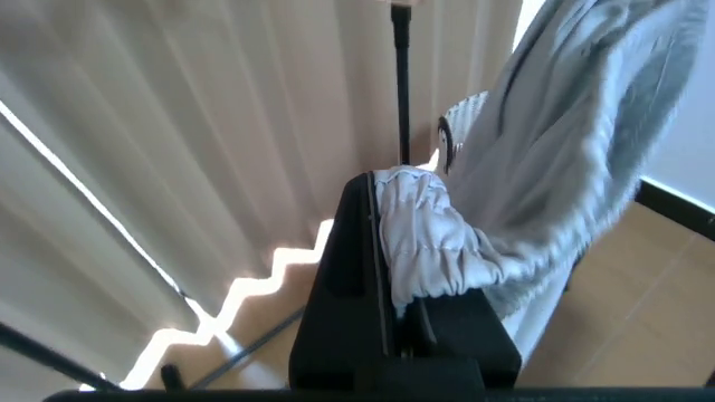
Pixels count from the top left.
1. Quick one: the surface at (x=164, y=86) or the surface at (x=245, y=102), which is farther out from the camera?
The surface at (x=245, y=102).
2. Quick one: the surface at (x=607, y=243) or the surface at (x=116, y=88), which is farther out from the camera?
The surface at (x=607, y=243).
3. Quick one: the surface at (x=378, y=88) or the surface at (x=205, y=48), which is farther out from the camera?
The surface at (x=378, y=88).
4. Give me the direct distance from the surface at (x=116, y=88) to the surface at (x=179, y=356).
Approximately 74.2cm.
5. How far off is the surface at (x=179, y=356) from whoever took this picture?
Approximately 101.9cm.
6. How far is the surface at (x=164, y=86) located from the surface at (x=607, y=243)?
Approximately 126.6cm.
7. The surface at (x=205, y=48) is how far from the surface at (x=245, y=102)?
Approximately 13.9cm.
